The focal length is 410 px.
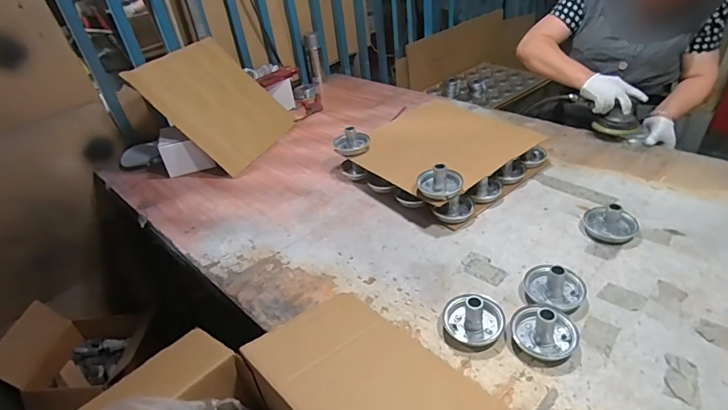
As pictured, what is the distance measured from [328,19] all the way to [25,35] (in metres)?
1.121

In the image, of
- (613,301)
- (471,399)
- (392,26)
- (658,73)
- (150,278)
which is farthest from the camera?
(392,26)

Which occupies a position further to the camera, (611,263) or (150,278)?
(150,278)

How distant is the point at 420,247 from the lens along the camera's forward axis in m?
0.832

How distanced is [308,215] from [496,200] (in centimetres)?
43.7

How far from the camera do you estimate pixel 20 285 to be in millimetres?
1332

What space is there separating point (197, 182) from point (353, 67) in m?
1.179

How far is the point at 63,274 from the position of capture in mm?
1394

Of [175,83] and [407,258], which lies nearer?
[407,258]

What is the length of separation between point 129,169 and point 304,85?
79.6 centimetres

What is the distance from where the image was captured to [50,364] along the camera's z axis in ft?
3.978

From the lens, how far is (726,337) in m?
0.593

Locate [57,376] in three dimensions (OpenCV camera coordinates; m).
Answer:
(-0.890, 0.498, 1.205)

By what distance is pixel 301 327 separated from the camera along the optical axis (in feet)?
2.199

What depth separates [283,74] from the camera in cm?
154.8

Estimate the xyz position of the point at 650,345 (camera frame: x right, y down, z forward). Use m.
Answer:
(0.424, 0.208, 0.595)

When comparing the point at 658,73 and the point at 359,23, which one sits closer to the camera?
the point at 658,73

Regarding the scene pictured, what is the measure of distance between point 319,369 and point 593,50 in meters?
1.204

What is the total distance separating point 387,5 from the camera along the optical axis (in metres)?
2.174

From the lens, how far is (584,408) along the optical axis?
53.0 centimetres

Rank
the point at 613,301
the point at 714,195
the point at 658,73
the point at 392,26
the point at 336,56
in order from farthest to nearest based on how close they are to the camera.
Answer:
1. the point at 392,26
2. the point at 336,56
3. the point at 658,73
4. the point at 714,195
5. the point at 613,301

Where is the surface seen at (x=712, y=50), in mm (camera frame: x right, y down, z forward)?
(1003, -442, 1171)

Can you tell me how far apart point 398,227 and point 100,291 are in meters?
1.169
